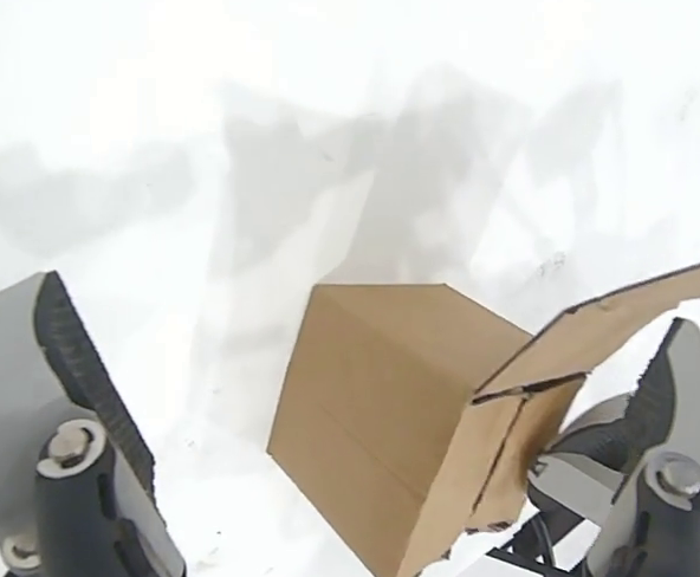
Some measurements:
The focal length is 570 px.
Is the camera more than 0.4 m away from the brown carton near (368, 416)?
No

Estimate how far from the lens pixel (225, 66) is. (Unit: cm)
15.8

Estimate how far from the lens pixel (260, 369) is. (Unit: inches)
8.6

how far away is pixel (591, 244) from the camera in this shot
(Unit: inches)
13.7

